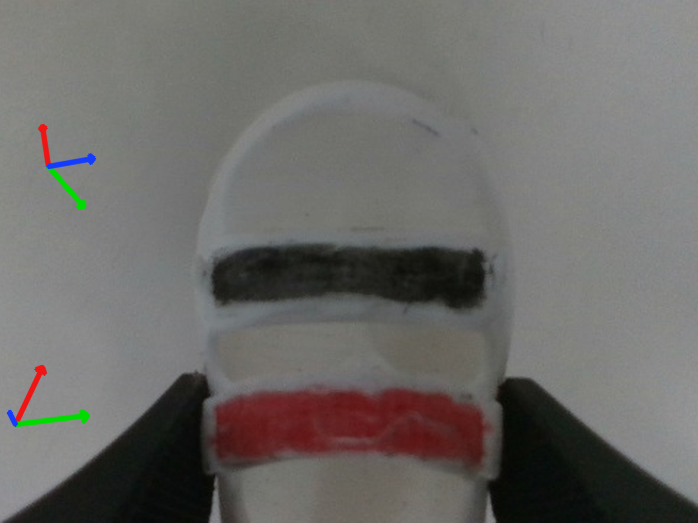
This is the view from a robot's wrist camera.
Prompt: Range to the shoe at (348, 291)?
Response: 0.096 m

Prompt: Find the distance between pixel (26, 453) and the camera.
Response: 0.152 m

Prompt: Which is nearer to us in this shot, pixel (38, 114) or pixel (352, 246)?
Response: Pixel (352, 246)

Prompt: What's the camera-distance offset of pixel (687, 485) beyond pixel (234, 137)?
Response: 0.025 m

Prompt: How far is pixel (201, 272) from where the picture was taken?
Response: 0.103 m

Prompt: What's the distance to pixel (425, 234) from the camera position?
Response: 0.099 m

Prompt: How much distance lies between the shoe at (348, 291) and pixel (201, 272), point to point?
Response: 0.024 m

